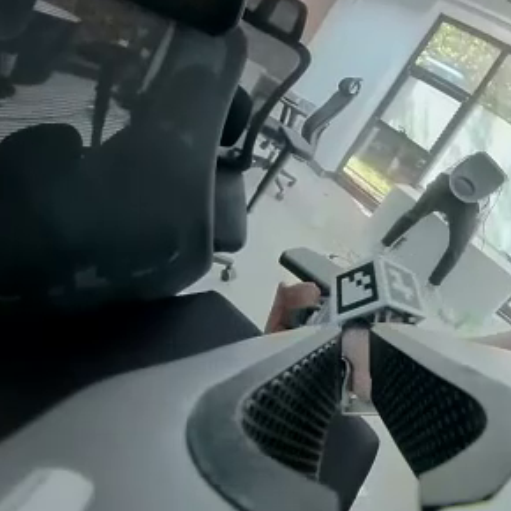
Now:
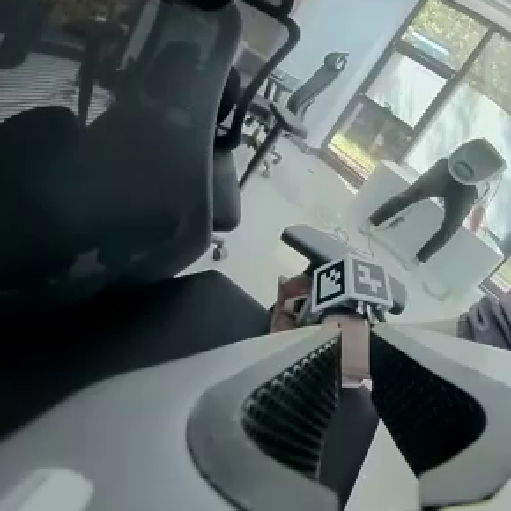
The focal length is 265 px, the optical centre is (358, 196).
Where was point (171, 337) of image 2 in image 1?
[165, 354]
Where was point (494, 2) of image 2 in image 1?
[506, 24]
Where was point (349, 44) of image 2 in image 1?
[363, 70]
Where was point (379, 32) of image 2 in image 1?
[393, 57]
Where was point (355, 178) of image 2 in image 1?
[369, 202]
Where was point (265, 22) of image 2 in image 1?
[278, 48]
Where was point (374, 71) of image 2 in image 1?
[389, 95]
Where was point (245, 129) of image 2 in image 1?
[259, 151]
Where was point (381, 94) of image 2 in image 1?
[396, 118]
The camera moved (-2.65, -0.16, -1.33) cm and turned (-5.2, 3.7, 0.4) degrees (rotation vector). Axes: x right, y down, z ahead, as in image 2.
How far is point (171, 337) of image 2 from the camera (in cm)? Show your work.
Match in image 1: (165, 354)
Lens distortion: too large to triangulate
Depth: about 34.1 cm
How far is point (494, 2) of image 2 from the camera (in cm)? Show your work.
Match in image 1: (506, 24)
Lens distortion: too large to triangulate
Depth: about 245.5 cm
